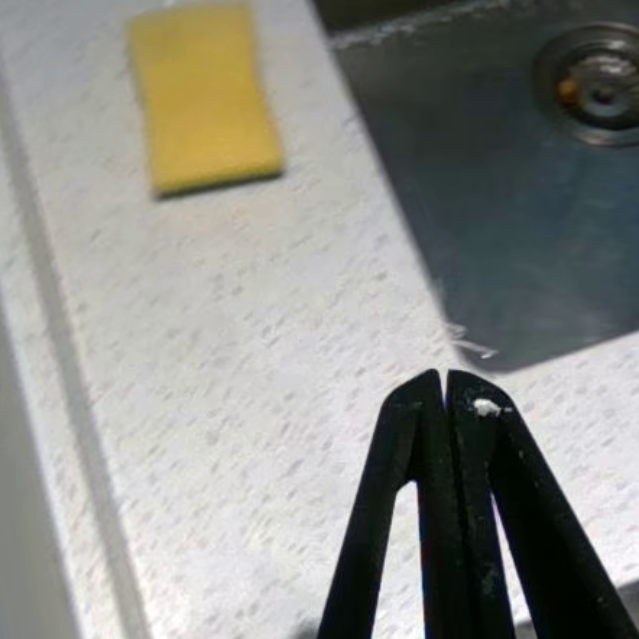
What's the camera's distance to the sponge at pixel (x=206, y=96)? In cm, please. about 43.1 centimetres
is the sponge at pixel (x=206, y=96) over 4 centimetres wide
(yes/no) yes
